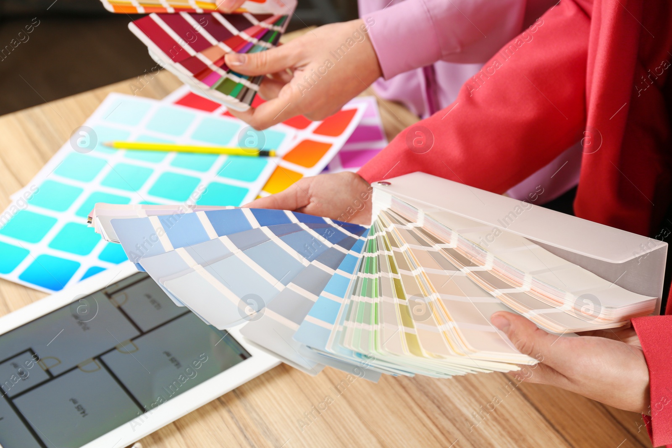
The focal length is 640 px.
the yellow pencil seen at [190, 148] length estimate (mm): 184
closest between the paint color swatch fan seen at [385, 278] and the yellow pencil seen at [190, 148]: paint color swatch fan
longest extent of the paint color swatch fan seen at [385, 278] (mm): 397
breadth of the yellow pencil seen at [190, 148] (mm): 6
